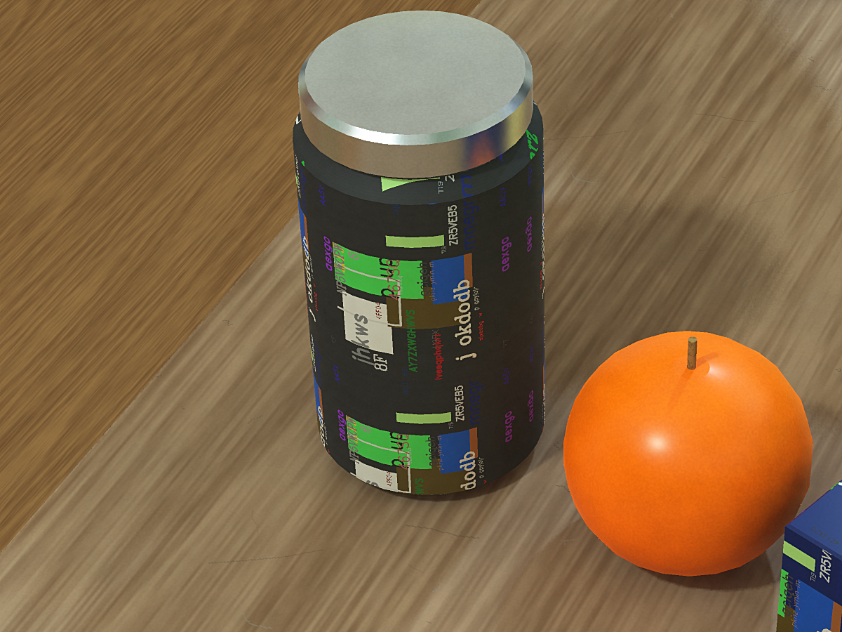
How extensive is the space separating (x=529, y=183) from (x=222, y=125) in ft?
5.89

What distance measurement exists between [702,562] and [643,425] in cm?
4.4

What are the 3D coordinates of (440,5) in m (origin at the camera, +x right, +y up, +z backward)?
(0.022, 0.339, -2.601)

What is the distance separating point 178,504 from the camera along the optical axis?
730 mm

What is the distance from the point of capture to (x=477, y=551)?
710 mm

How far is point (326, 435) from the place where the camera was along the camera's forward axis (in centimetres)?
73.2

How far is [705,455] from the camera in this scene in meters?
0.66

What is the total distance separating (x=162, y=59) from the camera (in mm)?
2539

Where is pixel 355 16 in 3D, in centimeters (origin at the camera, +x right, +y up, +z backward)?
(-7.1, 32.5, -259.0)

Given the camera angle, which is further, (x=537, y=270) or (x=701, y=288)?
(x=701, y=288)

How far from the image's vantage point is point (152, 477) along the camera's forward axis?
2.427ft

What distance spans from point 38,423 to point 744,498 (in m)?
1.50

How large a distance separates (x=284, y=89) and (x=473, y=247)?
72.54 inches

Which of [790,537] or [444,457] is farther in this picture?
[444,457]

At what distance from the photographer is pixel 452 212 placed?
2.145 ft

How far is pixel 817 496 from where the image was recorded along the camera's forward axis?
72.2 centimetres

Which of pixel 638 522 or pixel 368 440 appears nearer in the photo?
pixel 638 522
